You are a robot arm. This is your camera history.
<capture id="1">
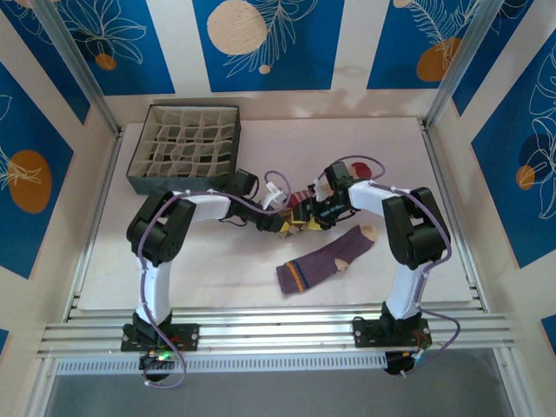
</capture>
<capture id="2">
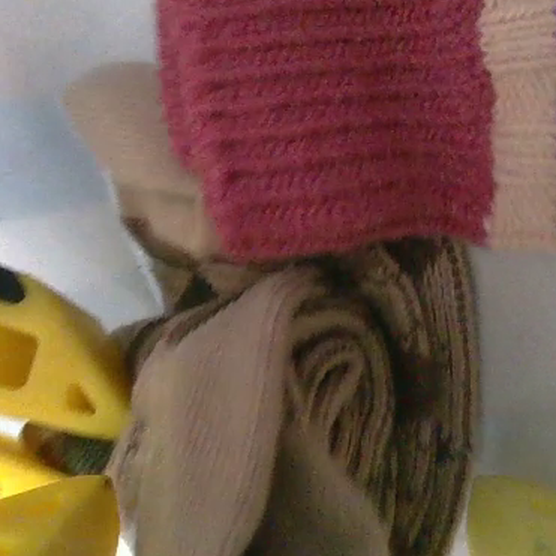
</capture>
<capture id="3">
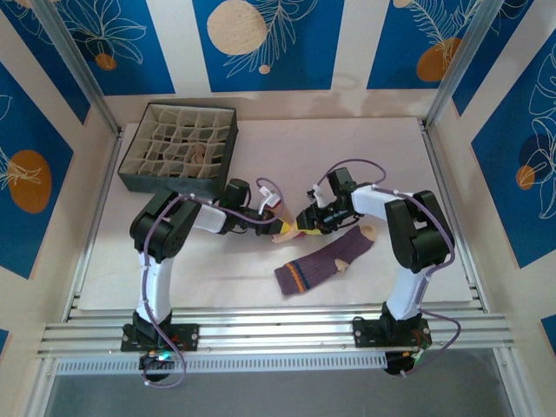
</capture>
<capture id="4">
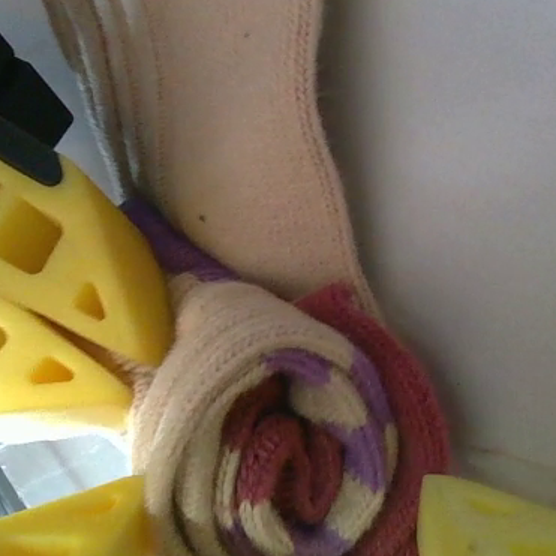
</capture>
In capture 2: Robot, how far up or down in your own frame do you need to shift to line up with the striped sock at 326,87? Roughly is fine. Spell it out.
six centimetres up
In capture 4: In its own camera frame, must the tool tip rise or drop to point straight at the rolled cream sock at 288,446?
up
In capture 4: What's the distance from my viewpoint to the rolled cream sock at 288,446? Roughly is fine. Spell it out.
nine centimetres
